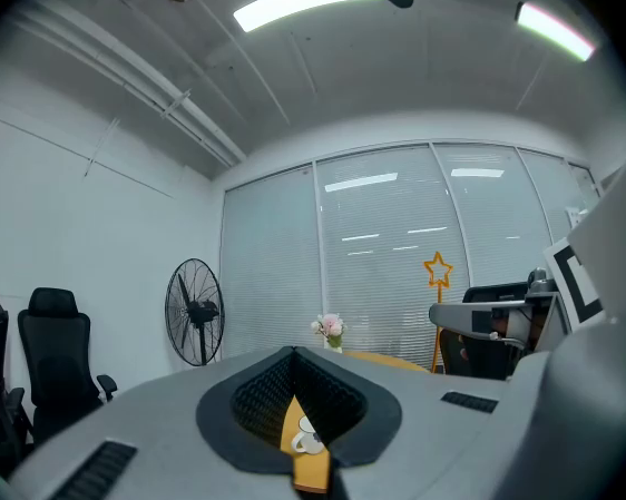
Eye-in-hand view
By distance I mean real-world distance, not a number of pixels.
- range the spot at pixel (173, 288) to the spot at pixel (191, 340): 0.47m
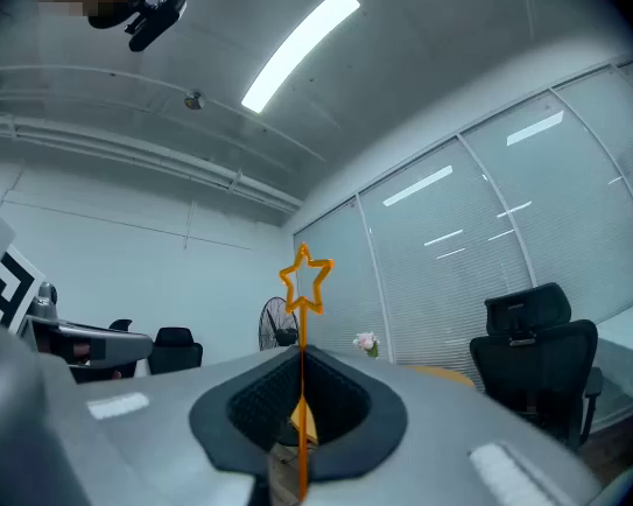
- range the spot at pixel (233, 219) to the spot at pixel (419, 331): 2.49m
